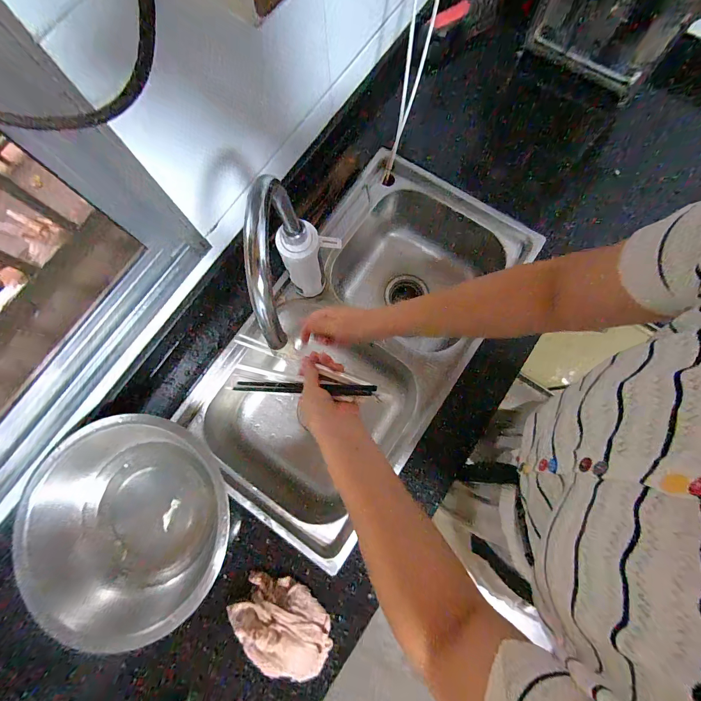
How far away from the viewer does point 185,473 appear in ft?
1.952

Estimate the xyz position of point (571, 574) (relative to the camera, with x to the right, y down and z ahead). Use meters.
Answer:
(0.154, 0.156, 0.230)

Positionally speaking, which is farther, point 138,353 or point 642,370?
point 138,353

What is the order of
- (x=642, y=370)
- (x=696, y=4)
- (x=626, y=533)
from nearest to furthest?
(x=626, y=533) < (x=642, y=370) < (x=696, y=4)

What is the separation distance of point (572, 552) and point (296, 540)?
0.447m

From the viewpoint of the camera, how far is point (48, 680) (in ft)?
1.621

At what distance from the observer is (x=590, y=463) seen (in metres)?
0.259

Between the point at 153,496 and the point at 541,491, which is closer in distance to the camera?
the point at 541,491

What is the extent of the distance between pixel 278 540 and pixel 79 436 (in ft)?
1.175

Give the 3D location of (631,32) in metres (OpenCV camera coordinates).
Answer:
(0.516, -0.584, 0.608)

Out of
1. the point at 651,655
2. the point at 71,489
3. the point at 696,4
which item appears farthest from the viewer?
the point at 696,4

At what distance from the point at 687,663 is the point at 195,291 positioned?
2.226 feet

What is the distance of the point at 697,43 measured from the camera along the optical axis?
0.639 meters

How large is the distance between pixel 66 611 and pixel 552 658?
2.082 ft

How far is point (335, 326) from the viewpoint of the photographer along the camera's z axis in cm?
47.1

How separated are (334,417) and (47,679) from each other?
60.1 centimetres

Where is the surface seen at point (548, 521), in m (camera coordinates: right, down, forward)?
(0.174, 0.151, 0.291)

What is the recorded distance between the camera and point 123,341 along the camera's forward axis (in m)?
0.586

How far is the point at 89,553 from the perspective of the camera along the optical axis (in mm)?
537

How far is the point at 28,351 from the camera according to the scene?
59.0 cm

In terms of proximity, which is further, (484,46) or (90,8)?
(484,46)

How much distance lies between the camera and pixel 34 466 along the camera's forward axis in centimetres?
56.1

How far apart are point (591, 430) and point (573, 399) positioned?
0.055m
